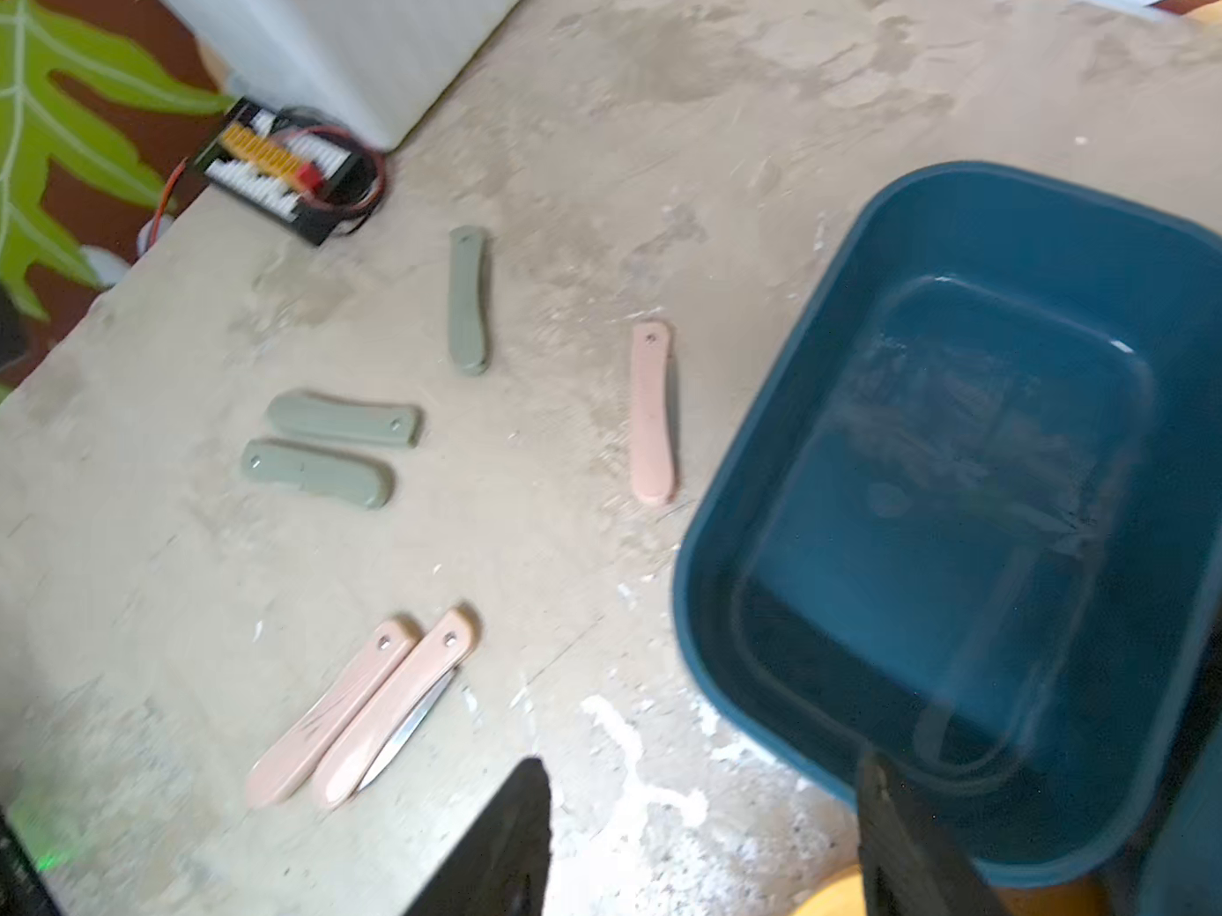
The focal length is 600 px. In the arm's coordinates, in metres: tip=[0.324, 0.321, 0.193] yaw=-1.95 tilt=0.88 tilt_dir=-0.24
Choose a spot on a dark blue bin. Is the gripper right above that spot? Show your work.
Dark blue bin: at (963, 537)
Spot straight below the gripper: (765, 753)
Gap right in the picture ≈ 0.093 m
Gap up in the picture ≈ 0.085 m
Picture right, in the arm's axes = (cos(yaw), sin(yaw)) = (cos(-1.95), sin(-1.95)) = (-0.370, -0.929)
Picture up, in the arm's axes = (-sin(yaw), cos(yaw)) = (0.929, -0.370)
Move = gap right × picture right + gap up × picture up = 0.093 × (-0.370, -0.929) + 0.085 × (0.929, -0.370) = (0.045, -0.118) m
Target = tip + move = (0.324, 0.321) + (0.045, -0.118) = (0.369, 0.203) m
Length of the move = √(0.045² + (-0.118)²) = 0.126 m
Lined up (within 0.02 m)? 0.126 ≥ 0.02, so no
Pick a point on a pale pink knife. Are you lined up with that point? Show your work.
Pale pink knife: at (287, 761)
Spot straight below the gripper: (765, 753)
Gap right in the picture ≈ -0.229 m
Gap up in the picture ≈ -0.007 m
Picture right, in the arm's axes = (cos(yaw), sin(yaw)) = (cos(-1.95), sin(-1.95)) = (-0.370, -0.929)
Picture up, in the arm's axes = (-sin(yaw), cos(yaw)) = (0.929, -0.370)
Move = gap right × picture right + gap up × picture up = -0.229 × (-0.370, -0.929) + (-0.007) × (0.929, -0.370) = (0.078, 0.215) m
Target = tip + move = (0.324, 0.321) + (0.078, 0.215) = (0.402, 0.536) m
Length of the move = √(0.078² + 0.215²) = 0.229 m
Lined up (within 0.02 m)? 0.229 ≥ 0.02, so no
